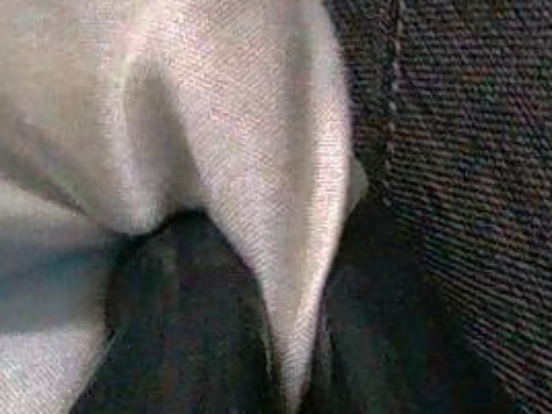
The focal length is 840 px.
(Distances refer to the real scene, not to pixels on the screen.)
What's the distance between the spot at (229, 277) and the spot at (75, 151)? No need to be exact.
2 cm

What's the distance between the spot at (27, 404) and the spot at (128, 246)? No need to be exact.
2 cm

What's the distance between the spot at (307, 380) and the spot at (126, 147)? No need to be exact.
3 cm

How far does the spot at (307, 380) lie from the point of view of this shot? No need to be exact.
7 cm

